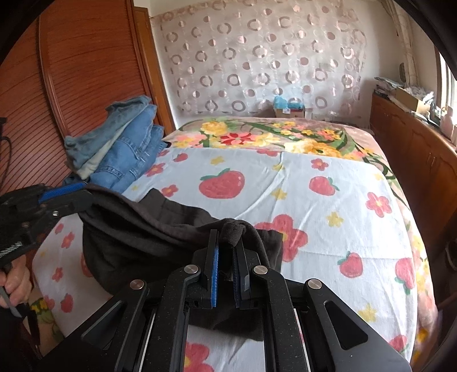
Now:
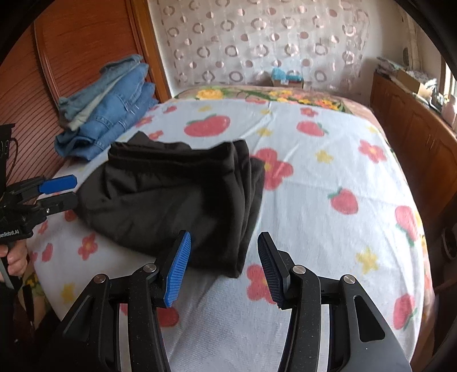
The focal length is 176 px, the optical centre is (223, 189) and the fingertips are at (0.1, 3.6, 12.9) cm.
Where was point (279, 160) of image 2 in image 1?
[295, 227]
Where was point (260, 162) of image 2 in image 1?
[280, 236]
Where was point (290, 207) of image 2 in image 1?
[304, 275]
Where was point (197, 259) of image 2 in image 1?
[225, 326]
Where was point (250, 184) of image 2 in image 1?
[272, 261]
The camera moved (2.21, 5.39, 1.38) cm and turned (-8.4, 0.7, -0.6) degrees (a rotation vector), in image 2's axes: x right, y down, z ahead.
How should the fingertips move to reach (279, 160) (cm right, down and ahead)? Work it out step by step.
Match in image 1: (295, 227)
Lens distortion: too large to triangulate
Depth by eye ≈ 20.1 cm
Right of the camera ≈ 6.7 cm
Down from the camera ≈ -3.5 cm
Offset = (right, down, depth) − fingertips = (6.7, -3.5, 20.1) − (0.1, 3.6, 12.9) = (6.6, -7.1, 7.2) cm
If I closed now, would that point be between the fingertips? no
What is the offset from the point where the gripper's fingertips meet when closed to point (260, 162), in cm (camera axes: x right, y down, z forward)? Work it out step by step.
Match in image 1: (280, 236)
Lens distortion: small
Without the rotation = (280, 236) rotated by (8.4, -0.7, 0.6) degrees = (276, 210)
Shift in y = 210 − 162 = 48 px
Pixels from centre = 210 − 189 = 21 px
Depth = (focal length × move down − pixels from centre × move ahead) / shift = (176 × 5.39 − 21 × 1.38) / 48 = (948.64 − 28.98) / 48 = 919.66 / 48 = 19.2 cm
Right of the camera ≈ 4.2 cm
Down from the camera ≈ -3.0 cm
Offset = (right, down, depth) − fingertips = (4.2, -3.0, 19.2) − (0.1, 3.6, 12.9) = (4.1, -6.6, 6.3) cm
If I closed now, would that point be between the fingertips? no
